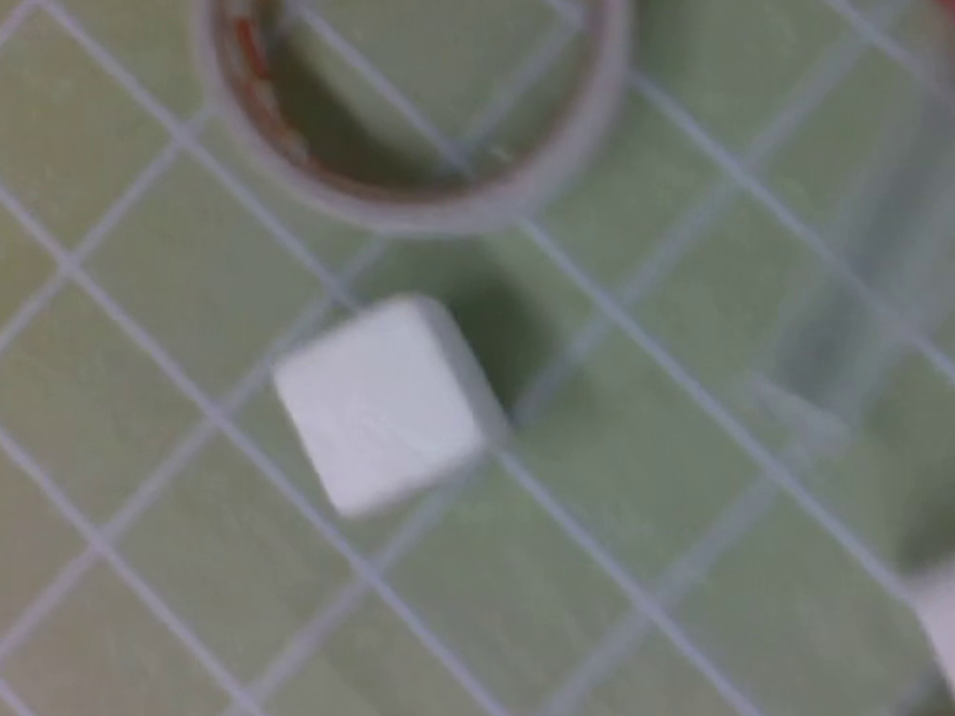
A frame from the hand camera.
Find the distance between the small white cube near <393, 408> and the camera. That's 9.9 inches.
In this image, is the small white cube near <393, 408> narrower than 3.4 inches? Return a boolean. True
